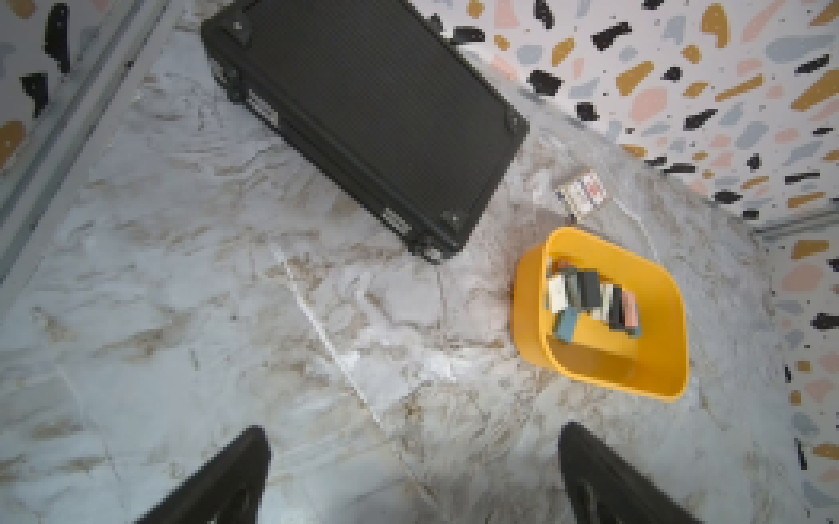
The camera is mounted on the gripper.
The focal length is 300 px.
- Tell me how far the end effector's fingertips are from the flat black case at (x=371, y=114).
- 28.0 centimetres
